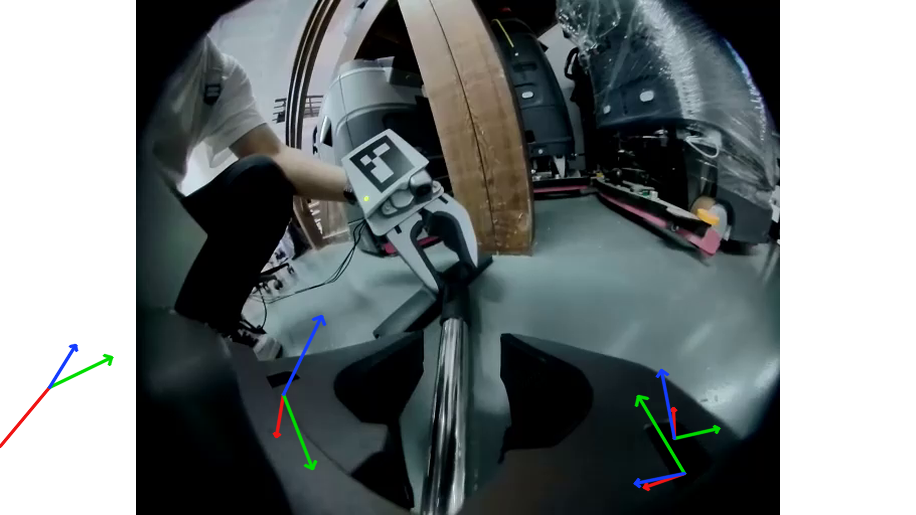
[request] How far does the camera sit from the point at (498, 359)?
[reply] ~16 centimeters
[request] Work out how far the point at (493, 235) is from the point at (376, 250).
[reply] ~42 centimeters
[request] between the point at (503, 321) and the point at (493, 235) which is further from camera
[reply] the point at (493, 235)
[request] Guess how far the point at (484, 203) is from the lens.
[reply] ~30 centimeters
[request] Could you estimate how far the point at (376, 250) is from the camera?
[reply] ~51 centimeters
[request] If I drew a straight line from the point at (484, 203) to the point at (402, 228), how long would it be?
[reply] ~19 centimeters
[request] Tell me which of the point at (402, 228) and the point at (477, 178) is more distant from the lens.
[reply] the point at (477, 178)
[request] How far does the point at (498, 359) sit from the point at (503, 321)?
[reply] ~6 centimeters
